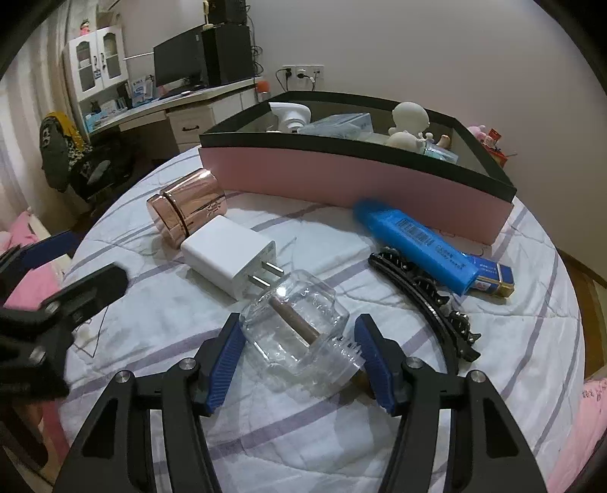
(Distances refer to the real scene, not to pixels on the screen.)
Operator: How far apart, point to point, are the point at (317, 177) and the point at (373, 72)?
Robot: 48.7 inches
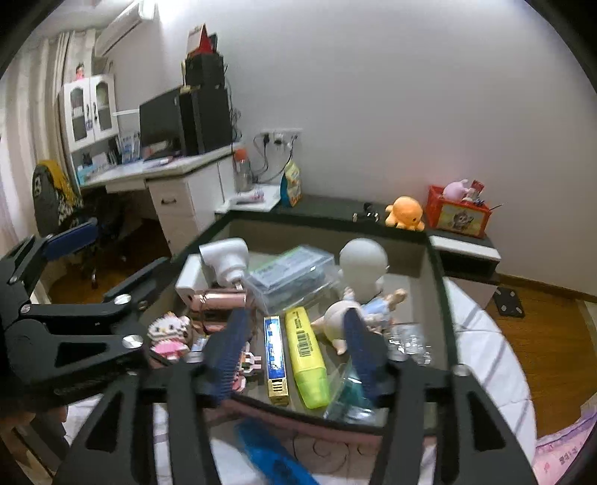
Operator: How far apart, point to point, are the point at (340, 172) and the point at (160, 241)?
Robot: 62.0 inches
